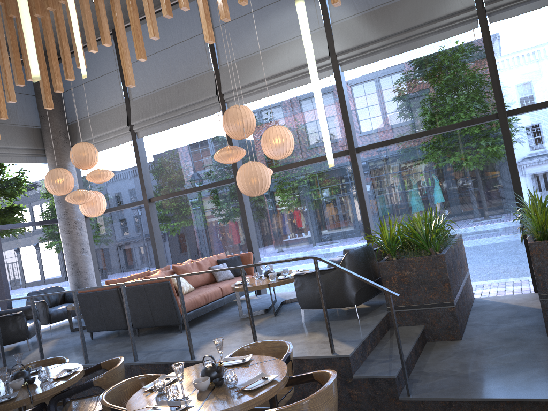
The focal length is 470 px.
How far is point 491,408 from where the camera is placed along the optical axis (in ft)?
11.4

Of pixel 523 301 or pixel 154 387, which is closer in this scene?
pixel 154 387

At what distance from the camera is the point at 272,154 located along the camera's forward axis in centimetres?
653

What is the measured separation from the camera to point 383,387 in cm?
385

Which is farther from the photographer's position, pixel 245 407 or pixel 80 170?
pixel 80 170

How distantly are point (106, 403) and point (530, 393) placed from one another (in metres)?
3.03

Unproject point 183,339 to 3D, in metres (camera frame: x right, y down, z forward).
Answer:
(-1.09, 1.62, 5.72)

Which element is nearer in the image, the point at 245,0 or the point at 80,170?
the point at 245,0

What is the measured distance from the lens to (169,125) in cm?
867

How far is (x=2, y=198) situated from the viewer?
9.73 meters

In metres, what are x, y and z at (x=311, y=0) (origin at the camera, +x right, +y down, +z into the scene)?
(0.57, -3.14, 7.29)

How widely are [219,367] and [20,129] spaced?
8006 mm

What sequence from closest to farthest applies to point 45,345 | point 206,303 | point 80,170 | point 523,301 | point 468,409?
point 468,409 → point 523,301 → point 206,303 → point 45,345 → point 80,170

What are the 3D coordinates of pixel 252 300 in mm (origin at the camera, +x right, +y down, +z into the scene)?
(-337, 1516, 7572)

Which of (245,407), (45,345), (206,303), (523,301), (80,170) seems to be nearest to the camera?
(245,407)

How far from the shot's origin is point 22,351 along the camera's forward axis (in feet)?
22.9

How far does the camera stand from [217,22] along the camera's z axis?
8.07 meters

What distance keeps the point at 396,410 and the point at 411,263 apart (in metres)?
1.68

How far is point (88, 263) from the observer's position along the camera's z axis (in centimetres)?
943

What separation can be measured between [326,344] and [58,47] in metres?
8.22

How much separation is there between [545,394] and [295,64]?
18.4ft

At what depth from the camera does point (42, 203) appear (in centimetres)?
3675

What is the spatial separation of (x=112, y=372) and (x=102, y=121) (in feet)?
21.0
